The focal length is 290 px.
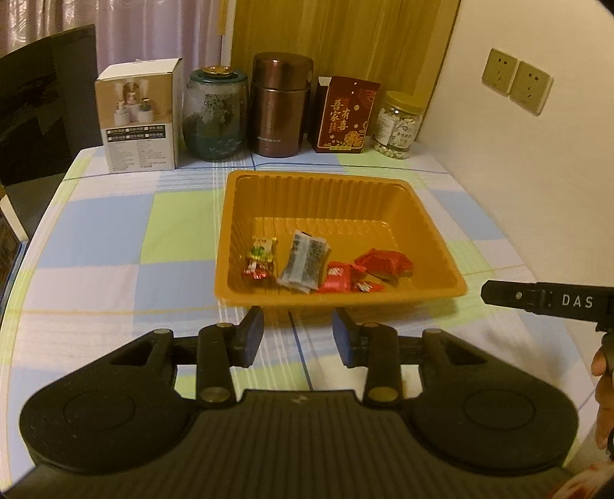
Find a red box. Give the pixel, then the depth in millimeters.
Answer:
(345, 115), 523 millimeters

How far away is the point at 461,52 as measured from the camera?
49.3 centimetres

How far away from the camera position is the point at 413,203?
39.1 cm

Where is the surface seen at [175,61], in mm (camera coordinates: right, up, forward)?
(-208, 304, 377)

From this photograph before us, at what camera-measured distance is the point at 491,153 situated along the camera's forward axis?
49.4cm

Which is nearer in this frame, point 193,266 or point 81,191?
point 193,266

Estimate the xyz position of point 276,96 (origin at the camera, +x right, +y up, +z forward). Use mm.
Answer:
(-41, 258, 459)

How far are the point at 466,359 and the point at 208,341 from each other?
84 mm

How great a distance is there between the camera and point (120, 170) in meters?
0.436

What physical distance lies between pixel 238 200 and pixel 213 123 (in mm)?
185

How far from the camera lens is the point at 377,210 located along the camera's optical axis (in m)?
0.436

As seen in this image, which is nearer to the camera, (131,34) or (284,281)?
(284,281)

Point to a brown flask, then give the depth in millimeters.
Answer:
(281,107), 476 millimeters

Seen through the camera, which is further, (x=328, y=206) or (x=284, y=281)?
(x=328, y=206)

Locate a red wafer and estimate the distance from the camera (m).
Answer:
[338,278], 0.323 m

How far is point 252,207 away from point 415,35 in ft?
1.817

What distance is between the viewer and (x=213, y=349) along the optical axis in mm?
82

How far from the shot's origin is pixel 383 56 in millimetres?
527

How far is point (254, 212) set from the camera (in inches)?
16.05

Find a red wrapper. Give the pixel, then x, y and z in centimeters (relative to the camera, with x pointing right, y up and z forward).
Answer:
[384, 263], at (10.4, -2.5, 34.4)

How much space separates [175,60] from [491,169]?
25.65 inches

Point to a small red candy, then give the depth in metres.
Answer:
(256, 271), 0.311 metres

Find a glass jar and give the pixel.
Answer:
(215, 115)
